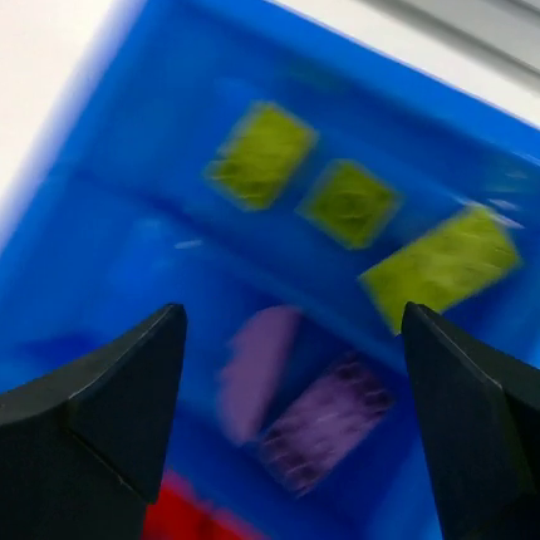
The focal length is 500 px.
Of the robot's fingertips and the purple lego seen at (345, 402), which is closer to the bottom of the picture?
the purple lego seen at (345, 402)
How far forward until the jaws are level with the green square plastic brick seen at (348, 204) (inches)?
3.5 in
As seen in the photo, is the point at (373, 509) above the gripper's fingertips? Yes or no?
no
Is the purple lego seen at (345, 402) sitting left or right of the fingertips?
right
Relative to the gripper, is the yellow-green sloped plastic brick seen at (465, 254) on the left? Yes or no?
no
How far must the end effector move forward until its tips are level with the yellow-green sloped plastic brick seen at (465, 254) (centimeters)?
5.8 cm
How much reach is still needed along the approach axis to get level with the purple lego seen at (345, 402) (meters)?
0.011 m
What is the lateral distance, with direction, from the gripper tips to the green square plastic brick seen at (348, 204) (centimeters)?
2.6 cm right
